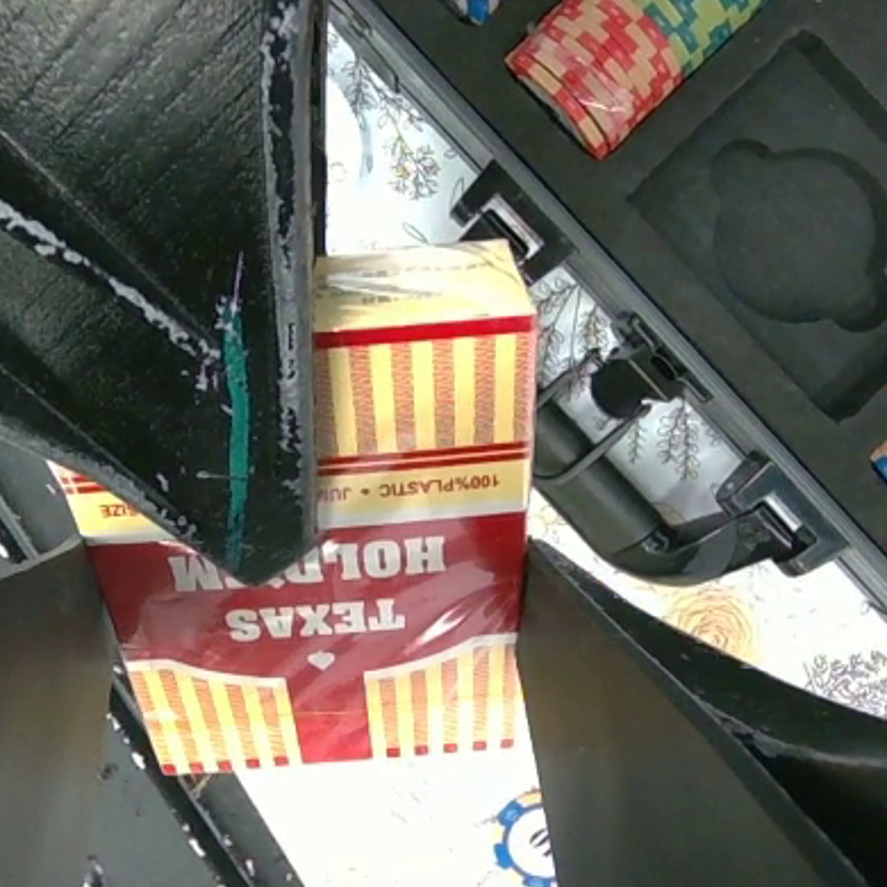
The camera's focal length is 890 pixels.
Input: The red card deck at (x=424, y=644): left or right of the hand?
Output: right
